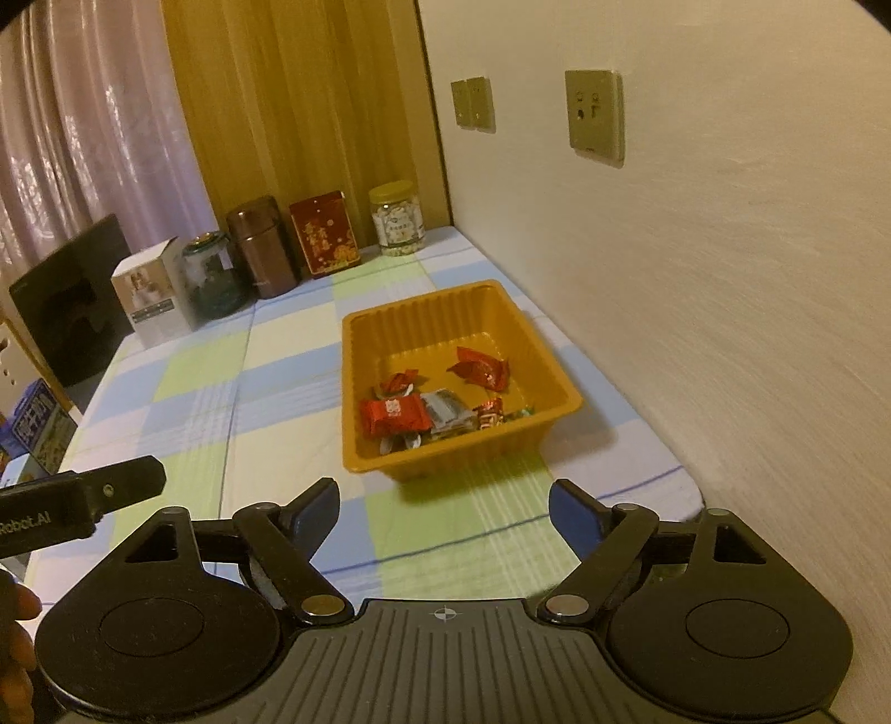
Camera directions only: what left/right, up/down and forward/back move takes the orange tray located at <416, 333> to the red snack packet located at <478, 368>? right by 7.6 centimetres; down by 5.0 centimetres; back by 8.1 centimetres
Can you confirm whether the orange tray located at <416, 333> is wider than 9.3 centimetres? yes
